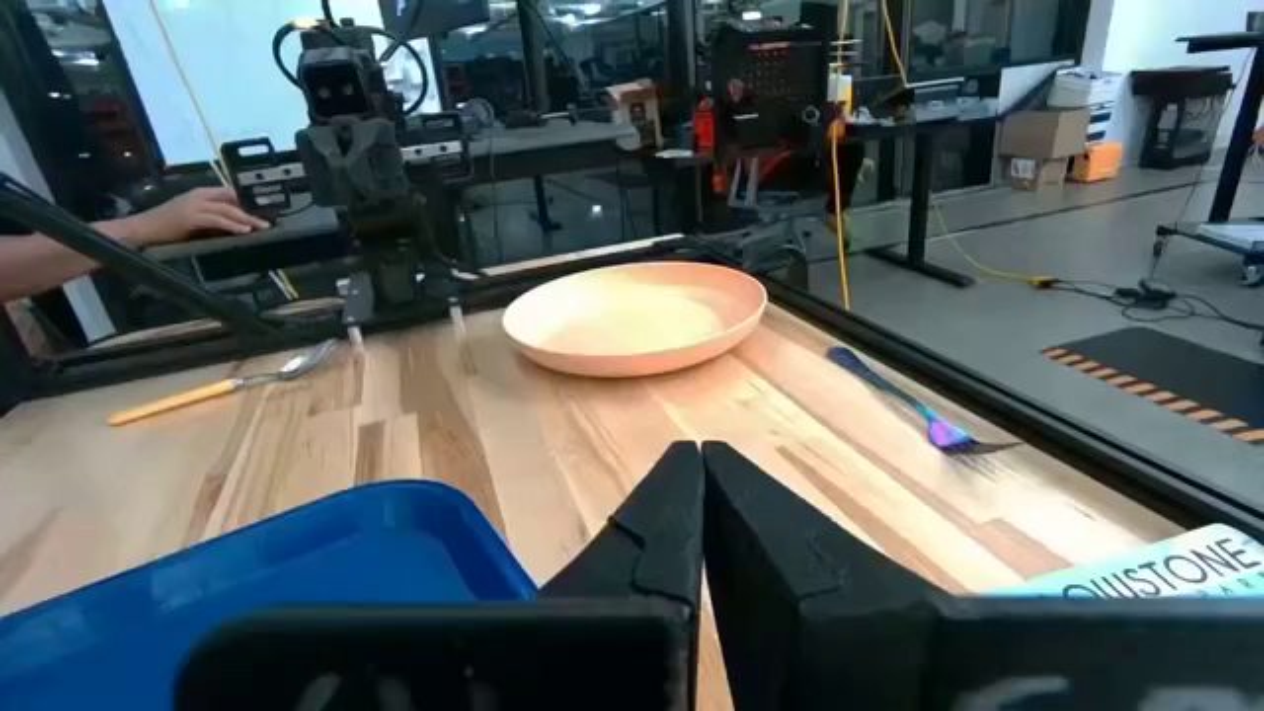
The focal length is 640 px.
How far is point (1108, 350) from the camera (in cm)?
256.6
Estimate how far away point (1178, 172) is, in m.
5.10
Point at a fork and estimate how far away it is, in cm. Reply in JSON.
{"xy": [950, 437], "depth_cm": 41.1}
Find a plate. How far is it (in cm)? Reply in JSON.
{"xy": [629, 318], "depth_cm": 67.6}
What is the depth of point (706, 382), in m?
0.52
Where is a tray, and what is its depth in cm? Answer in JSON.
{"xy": [392, 542], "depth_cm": 37.1}
